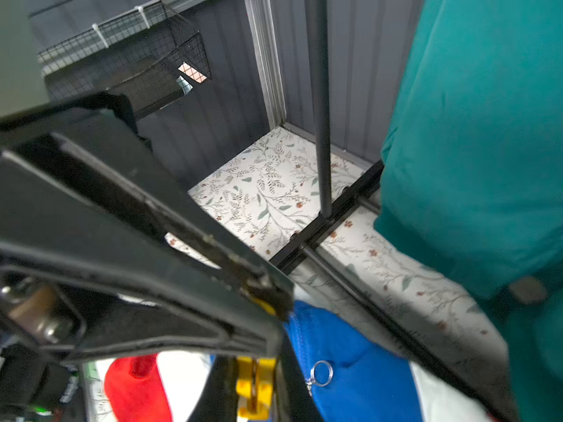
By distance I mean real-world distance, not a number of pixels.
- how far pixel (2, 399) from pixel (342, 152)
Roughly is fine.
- The distance is about 30 in.
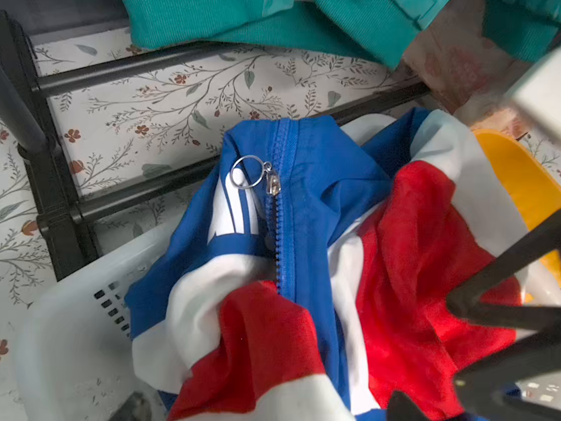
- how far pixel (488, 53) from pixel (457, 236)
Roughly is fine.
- The distance is about 10 in.
